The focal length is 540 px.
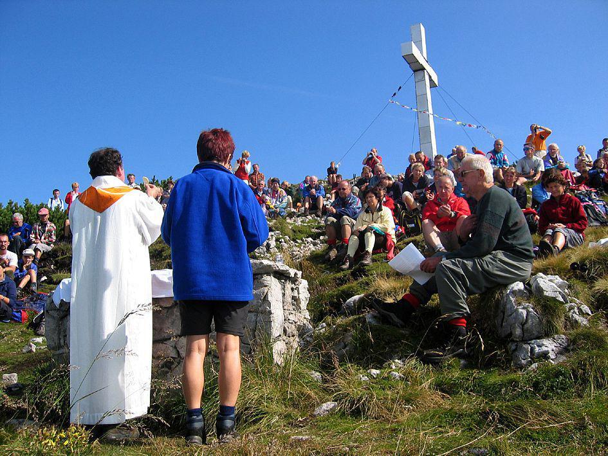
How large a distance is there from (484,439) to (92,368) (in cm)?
279

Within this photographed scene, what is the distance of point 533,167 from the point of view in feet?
45.6

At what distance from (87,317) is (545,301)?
3.96 metres

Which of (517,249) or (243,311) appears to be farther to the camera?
(517,249)

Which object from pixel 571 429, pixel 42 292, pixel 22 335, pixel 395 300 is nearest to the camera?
pixel 571 429

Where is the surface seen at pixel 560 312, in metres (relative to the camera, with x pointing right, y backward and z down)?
(2.30, -4.82, 0.76)

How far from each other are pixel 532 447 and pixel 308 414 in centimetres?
162

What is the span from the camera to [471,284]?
4.93m

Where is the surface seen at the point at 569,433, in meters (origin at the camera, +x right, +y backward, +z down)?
(1.62, -3.28, 1.26)

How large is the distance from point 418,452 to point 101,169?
328 centimetres

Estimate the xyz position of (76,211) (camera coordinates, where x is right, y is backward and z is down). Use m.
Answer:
(-1.87, -4.41, -0.14)

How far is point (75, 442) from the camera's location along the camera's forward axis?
10.2ft

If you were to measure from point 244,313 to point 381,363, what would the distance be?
1857mm

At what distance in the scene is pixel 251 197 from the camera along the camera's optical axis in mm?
3914

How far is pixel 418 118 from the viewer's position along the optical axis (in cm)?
1769

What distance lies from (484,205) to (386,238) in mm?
3889

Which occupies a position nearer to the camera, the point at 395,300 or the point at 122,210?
the point at 122,210

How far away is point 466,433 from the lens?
3.43m

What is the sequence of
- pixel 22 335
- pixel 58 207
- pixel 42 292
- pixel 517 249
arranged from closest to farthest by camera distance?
1. pixel 517 249
2. pixel 22 335
3. pixel 42 292
4. pixel 58 207

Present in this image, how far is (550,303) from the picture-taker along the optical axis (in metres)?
4.88

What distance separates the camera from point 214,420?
3.96 m

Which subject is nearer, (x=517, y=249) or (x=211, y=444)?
(x=211, y=444)

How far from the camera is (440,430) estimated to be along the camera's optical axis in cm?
351
